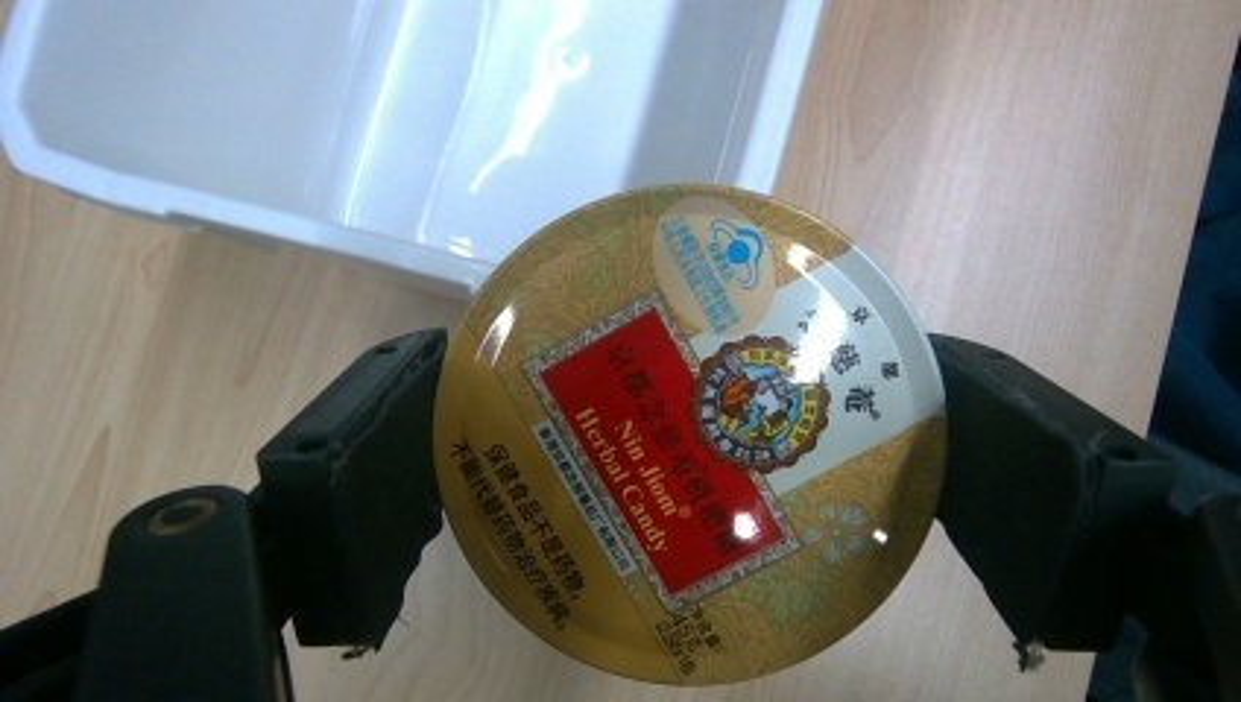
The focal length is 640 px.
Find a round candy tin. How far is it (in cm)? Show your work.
Location: (692, 402)
Edge pixels: (437, 434), (943, 434)
Size in pixels = 943 - 437 = 506 px
Real size: about 6.7 cm
Distance = focal length * real size / size in pixels = 640 * 6.7 / 506 = 8.5 cm
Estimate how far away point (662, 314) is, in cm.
8.1
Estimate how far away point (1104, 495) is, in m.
0.063
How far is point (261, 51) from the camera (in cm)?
21.7
